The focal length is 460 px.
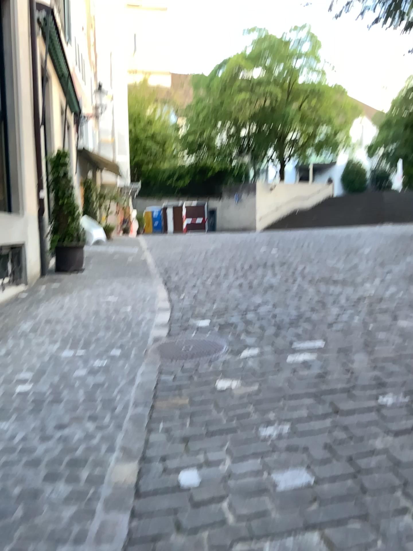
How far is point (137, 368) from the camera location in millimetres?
3725

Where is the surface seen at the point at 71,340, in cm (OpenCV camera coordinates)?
(-129, 67, 436)

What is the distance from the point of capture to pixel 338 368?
3.55m

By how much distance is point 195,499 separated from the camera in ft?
6.64

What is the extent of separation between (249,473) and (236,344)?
85.5 inches

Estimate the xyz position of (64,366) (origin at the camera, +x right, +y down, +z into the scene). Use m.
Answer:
(-1.14, 0.78, 3.69)

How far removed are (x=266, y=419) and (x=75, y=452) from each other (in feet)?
3.66

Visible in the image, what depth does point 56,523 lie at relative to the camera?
1879mm

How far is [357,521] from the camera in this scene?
1.88 m

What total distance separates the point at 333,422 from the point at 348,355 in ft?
4.00

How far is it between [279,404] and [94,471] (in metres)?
1.26

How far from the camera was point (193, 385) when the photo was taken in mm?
3361

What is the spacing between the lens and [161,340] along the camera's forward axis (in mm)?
4586

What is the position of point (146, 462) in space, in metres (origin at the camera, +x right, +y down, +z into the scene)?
(-0.30, 0.99, 2.33)

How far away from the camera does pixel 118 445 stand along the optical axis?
2500mm

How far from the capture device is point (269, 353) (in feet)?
13.2

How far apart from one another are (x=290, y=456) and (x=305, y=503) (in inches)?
14.5
